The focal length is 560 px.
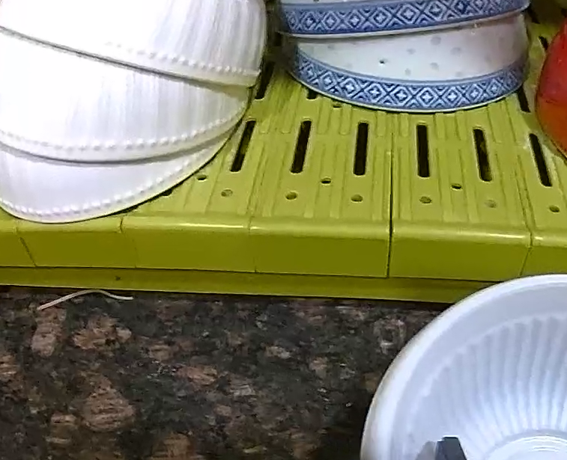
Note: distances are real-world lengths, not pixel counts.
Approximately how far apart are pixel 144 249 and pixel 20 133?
0.066 meters

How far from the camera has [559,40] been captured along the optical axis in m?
0.206

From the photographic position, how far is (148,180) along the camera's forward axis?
0.676 feet

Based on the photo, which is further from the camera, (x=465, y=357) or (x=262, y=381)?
(x=262, y=381)

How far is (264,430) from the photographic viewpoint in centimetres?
20.1

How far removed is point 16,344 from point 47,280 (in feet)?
0.115

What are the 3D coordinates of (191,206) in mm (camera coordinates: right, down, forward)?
(-35, -9, 208)

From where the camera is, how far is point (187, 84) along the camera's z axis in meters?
0.195

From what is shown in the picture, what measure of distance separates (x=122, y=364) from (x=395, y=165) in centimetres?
13.9

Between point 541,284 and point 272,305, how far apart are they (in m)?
0.119

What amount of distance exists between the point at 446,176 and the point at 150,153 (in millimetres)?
110

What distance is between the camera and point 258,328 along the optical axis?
0.233 meters

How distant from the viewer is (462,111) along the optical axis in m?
0.237

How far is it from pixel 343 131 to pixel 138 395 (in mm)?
137

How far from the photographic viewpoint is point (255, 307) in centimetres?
24.1

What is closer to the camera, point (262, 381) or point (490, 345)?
point (490, 345)

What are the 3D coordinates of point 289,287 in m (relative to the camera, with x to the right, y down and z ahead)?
(0.002, 0.023, 0.223)

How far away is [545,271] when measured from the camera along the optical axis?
19.0 cm

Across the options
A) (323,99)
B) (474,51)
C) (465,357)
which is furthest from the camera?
(323,99)

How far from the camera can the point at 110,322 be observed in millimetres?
244

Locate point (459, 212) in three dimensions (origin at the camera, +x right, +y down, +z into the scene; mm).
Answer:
(62, -7, 194)

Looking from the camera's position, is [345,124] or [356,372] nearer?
[356,372]

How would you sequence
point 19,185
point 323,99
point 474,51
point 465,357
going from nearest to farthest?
1. point 465,357
2. point 19,185
3. point 474,51
4. point 323,99
